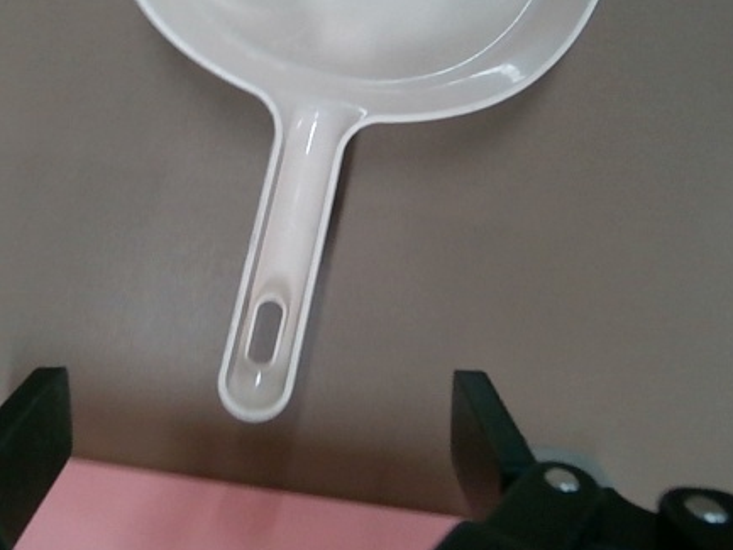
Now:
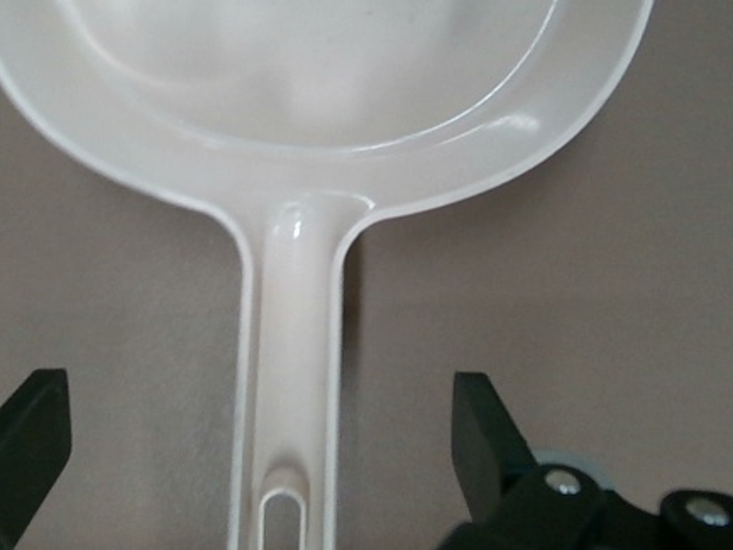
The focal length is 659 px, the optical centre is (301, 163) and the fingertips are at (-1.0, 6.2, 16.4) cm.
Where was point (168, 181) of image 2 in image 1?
[230, 70]
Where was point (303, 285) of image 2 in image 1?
[312, 161]
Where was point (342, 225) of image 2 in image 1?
[347, 124]
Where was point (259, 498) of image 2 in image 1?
[256, 302]
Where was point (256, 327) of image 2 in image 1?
[275, 184]
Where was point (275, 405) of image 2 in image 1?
[278, 241]
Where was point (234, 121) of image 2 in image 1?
[276, 43]
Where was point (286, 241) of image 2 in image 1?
[305, 131]
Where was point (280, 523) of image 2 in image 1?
[266, 321]
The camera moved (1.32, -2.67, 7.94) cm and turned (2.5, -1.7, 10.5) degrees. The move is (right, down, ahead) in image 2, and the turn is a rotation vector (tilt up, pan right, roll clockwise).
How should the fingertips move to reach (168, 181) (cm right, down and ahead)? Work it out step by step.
Same point in image 1: (230, 70)
Lens distortion: small
Without the rotation = (230, 70) rotated by (-2.5, 1.7, -10.5) degrees = (237, 112)
Disparity in x = 237 - 168 = 69 px
Pixels from centre = 237 - 301 = -64 px
Depth = (focal length · move right - pixels from centre · move ahead) / disparity = (659 · 1.32 - (-64) · 7.94) / 69 = (869.88 - (-508.16)) / 69 = 1378.04 / 69 = 20.0 cm
Right of the camera = (x - centre x) · depth / focal length = (168 - 301) · 20.0 / 659 = -4.0 cm
Down from the camera = (y - centre y) · depth / focal length = (181 - 163) · 20.0 / 659 = 0.5 cm
From the fingertips = (right, down, depth) - fingertips = (-4.0, 0.5, 20.0) - (-1.0, 6.2, 16.4) = (-3.0, -5.7, 3.6) cm
Between the fingers? no
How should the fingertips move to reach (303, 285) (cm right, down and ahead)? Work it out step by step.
Same point in image 1: (312, 161)
Lens distortion: small
Without the rotation = (312, 161) rotated by (-2.5, 1.7, -10.5) degrees = (334, 186)
Disparity in y = 186 - 285 = -99 px
Pixels from centre = 186 - 163 = 23 px
Depth = (focal length · move down - pixels from centre · move ahead) / disparity = (659 · (-2.67) - 23 · 7.94) / (-99) = (-1759.53 - 182.62) / (-99) = -1942.15 / (-99) = 19.6 cm
Right of the camera = (x - centre x) · depth / focal length = (303 - 301) · 19.6 / 659 = 0.1 cm
Down from the camera = (y - centre y) · depth / focal length = (285 - 163) · 19.6 / 659 = 3.6 cm
From the fingertips = (right, down, depth) - fingertips = (0.1, 3.6, 19.6) - (-1.0, 6.2, 16.4) = (1.1, -2.6, 3.2) cm
Between the fingers? no
